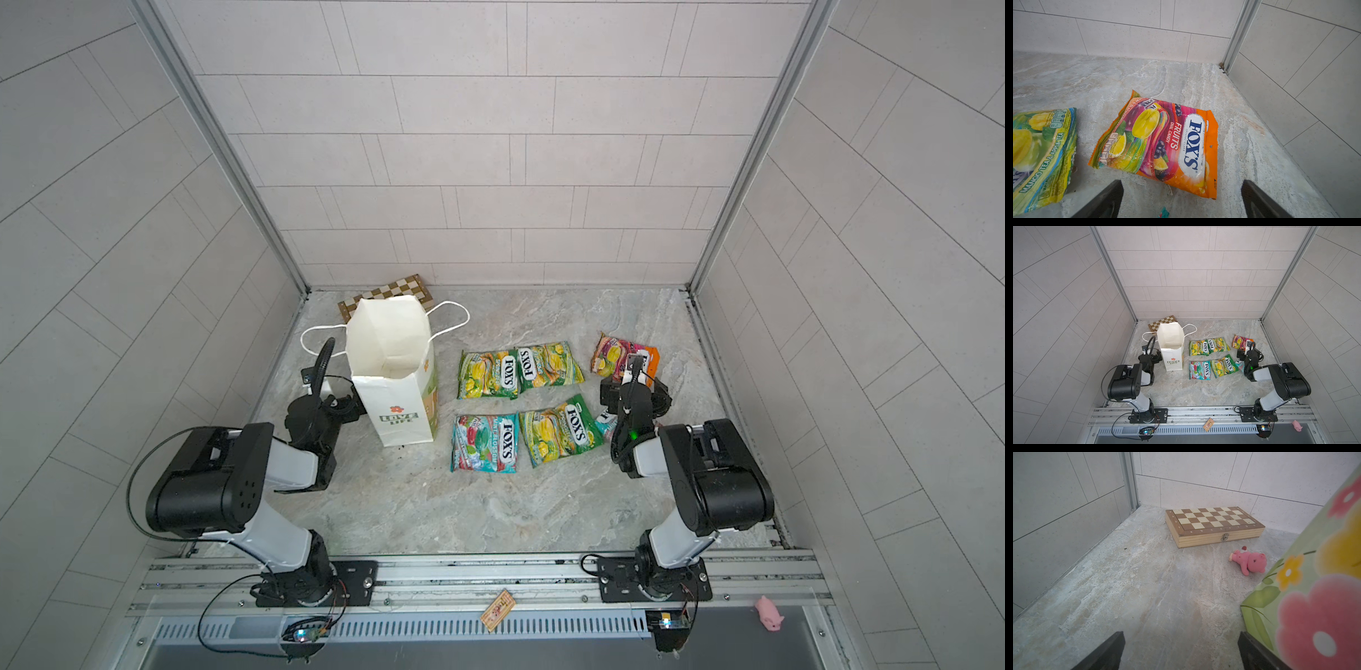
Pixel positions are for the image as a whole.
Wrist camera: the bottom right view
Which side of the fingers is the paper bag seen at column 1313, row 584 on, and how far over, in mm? right: 92 mm
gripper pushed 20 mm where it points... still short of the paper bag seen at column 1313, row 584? nope
